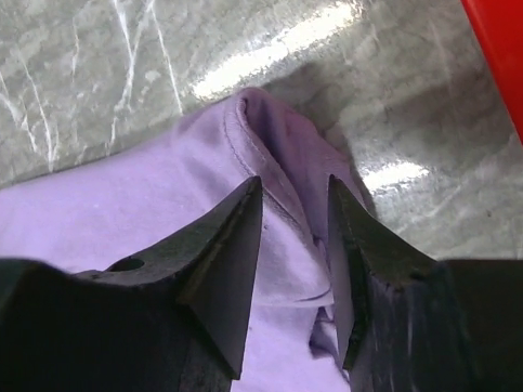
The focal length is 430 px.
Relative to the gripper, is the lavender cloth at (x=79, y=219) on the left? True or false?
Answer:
True
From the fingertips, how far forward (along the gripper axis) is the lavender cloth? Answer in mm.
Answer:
About 38 mm
